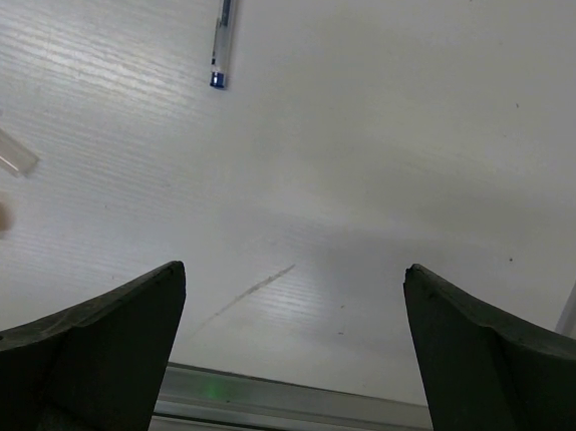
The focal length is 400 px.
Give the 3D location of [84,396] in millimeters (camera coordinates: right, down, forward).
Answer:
(-44, 39, 86)

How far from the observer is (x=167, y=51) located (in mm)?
229

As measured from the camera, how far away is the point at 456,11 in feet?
0.769

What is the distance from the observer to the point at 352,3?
0.230 metres

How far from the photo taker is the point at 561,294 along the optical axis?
283mm

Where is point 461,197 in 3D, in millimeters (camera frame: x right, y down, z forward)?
(117, -12, 260)

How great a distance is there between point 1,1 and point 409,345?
32.7 centimetres

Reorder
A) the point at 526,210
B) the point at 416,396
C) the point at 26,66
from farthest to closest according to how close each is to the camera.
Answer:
the point at 416,396, the point at 526,210, the point at 26,66

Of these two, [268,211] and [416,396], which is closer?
[268,211]

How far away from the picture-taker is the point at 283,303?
26.8cm

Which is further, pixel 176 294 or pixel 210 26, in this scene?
pixel 210 26

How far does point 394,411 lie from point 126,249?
23.1 cm

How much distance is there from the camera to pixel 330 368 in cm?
28.2

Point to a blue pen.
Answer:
(222, 38)

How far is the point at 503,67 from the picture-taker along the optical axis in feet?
0.799

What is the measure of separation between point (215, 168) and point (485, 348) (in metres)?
0.196

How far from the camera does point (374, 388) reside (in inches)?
11.35

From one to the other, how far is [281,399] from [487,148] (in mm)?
229
